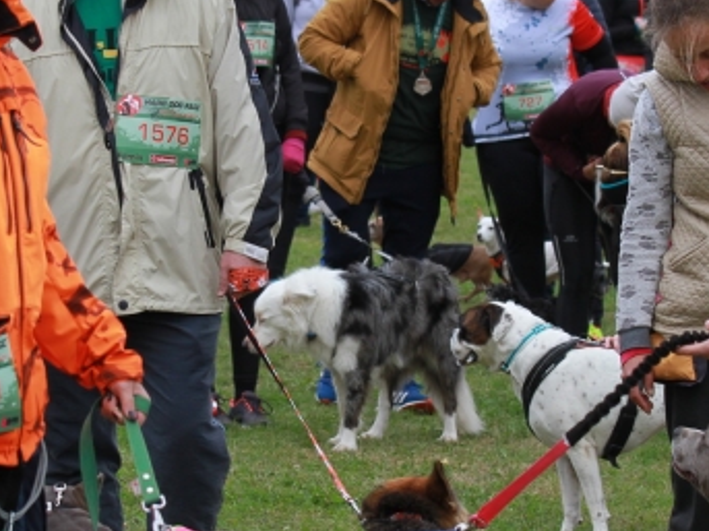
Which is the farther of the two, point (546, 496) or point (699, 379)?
point (546, 496)

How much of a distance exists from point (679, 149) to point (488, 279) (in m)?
6.84

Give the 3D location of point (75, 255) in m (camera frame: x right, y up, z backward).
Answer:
(-0.75, 0.03, -4.60)

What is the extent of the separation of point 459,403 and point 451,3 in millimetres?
2035

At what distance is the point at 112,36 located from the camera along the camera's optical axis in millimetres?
4652

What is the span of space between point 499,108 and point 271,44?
158cm

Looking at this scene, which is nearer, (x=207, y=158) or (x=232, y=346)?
(x=207, y=158)

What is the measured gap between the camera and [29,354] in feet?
11.4

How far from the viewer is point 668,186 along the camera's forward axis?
15.6 ft

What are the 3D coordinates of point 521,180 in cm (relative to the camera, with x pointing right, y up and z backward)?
(93, 47, -934)

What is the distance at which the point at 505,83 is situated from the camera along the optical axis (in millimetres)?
9223

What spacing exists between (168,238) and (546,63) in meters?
5.05

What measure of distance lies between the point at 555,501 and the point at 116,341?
4.12m

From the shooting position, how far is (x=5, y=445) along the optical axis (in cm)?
338

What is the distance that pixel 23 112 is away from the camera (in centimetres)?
360

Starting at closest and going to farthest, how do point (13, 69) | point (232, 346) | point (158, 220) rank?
point (13, 69) → point (158, 220) → point (232, 346)

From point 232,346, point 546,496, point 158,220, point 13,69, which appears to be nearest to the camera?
point 13,69

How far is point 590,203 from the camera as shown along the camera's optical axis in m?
8.75

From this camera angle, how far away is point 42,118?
3.71m

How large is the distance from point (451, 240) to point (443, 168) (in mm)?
5572

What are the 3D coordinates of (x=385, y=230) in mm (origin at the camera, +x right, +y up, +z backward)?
(166, 187, -9024)

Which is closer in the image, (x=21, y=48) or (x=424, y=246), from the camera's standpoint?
(x=21, y=48)

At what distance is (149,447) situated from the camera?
4742mm
